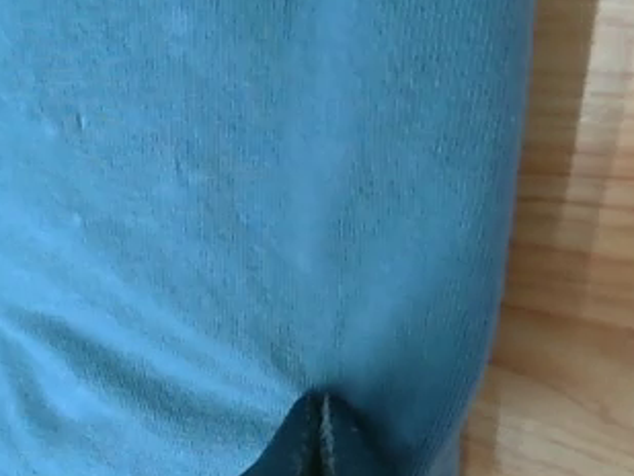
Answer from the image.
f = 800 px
Q: What's the camera depth reading for point 425,456?
A: 12.9 centimeters
Q: What's the camera depth reading for point 503,152?
A: 10.5 centimeters
Q: What's the camera depth reading for point 202,470?
A: 15.6 centimeters
Q: What's the camera depth reading for point 392,54?
A: 10.5 centimeters
Q: What's the camera depth reading for point 259,372?
A: 14.1 centimeters
Q: What's the camera depth reading for point 518,296?
A: 11.8 centimeters
